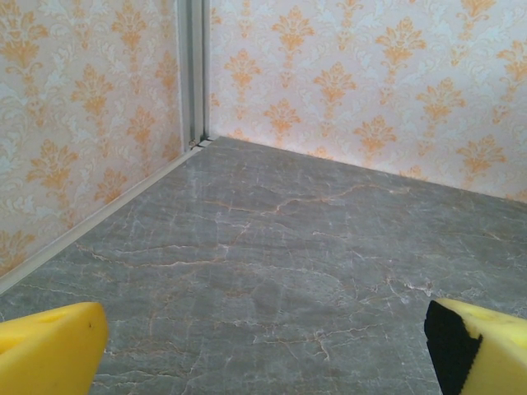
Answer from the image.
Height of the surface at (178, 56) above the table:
11 cm
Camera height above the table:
20 cm
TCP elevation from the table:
12 cm
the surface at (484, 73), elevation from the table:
14 cm
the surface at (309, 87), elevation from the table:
9 cm
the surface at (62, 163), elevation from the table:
3 cm
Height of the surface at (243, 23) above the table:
16 cm
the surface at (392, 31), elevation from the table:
17 cm
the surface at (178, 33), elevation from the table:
14 cm
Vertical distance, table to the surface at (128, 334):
0 cm
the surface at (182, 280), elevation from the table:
0 cm
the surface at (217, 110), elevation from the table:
3 cm
